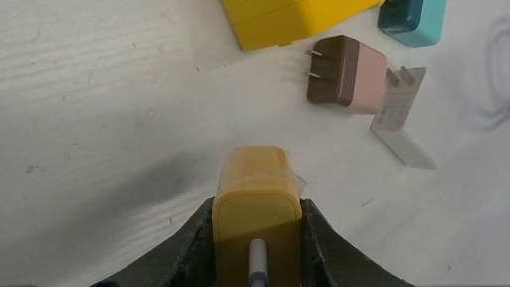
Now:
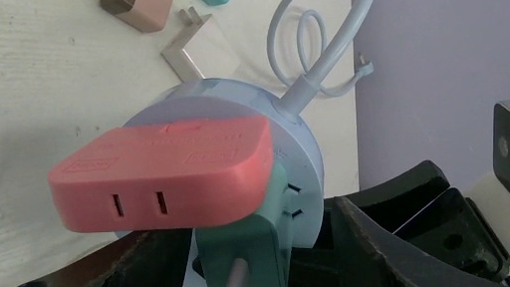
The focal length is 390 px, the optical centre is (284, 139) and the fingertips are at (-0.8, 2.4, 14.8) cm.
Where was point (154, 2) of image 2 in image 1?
[370, 83]
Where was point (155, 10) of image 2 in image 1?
[372, 92]
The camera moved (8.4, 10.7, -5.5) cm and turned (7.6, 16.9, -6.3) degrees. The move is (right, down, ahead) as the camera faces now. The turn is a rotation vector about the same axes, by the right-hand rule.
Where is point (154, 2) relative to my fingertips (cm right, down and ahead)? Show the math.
Match in image 1: (370, 83)
Lens distortion: small
Without the rotation = (370, 83) rotated by (-7.6, -16.9, 6.3) degrees = (256, 139)
Disparity in y = 139 - 2 = 137 px
Pixels from centre = 139 - 139 = 0 px
Depth = (focal length * move down - pixels from centre * move ahead) / disparity = (390 * 10.7 - 0 * (-5.5)) / 137 = (4173 - 0) / 137 = 4173 / 137 = 30.5 cm
Right of the camera = (x - centre x) * depth / focal length = (154 - 284) * 30.5 / 390 = -10.2 cm
Down from the camera = (y - centre y) * depth / focal length = (2 - 139) * 30.5 / 390 = -10.7 cm
From the fingertips = (right, down, depth) - fingertips = (-10.2, -10.7, 30.5) - (-0.8, 2.4, 14.8) = (-9.4, -13.1, 15.7) cm
If I closed now, would that point be between the fingertips? no
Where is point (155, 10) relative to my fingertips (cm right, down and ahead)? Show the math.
Match in image 1: (372, 92)
Lens distortion: small
Without the rotation = (372, 92) rotated by (-7.6, -16.9, 6.3) degrees = (257, 148)
Disparity in y = 148 - 10 = 138 px
Pixels from centre = 148 - 139 = 9 px
Depth = (focal length * move down - pixels from centre * move ahead) / disparity = (390 * 10.7 - 9 * (-5.5)) / 138 = (4173 - (-49.5)) / 138 = 4222.5 / 138 = 30.6 cm
Right of the camera = (x - centre x) * depth / focal length = (155 - 284) * 30.6 / 390 = -10.1 cm
Down from the camera = (y - centre y) * depth / focal length = (10 - 139) * 30.6 / 390 = -10.1 cm
From the fingertips = (right, down, depth) - fingertips = (-10.1, -10.1, 30.6) - (-0.8, 2.4, 14.8) = (-9.3, -12.5, 15.8) cm
If I closed now, would that point be between the fingertips? no
